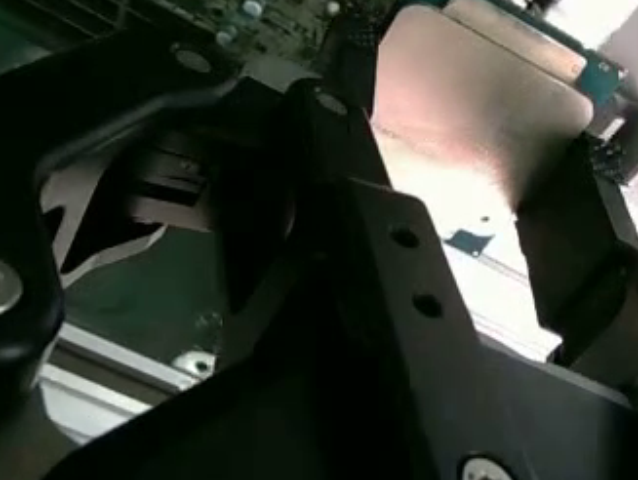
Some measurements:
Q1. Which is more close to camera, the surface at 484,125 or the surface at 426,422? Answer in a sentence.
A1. Between the surface at 426,422 and the surface at 484,125, the nearer to the camera turns out to be the surface at 426,422.

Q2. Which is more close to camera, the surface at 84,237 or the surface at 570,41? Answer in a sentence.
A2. Between the surface at 570,41 and the surface at 84,237, the nearer to the camera turns out to be the surface at 84,237.

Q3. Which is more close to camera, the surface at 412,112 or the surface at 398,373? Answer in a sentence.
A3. Between the surface at 398,373 and the surface at 412,112, the nearer to the camera turns out to be the surface at 398,373.

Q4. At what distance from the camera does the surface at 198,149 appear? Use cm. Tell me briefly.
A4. The camera depth at the surface at 198,149 is 10.4 cm.

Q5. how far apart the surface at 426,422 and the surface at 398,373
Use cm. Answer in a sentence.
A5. The 3D distance between the surface at 426,422 and the surface at 398,373 comes to 0.6 cm.

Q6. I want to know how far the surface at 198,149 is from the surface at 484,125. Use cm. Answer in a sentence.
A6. Taking depth into account, the surface at 198,149 and the surface at 484,125 are 6.1 cm apart.

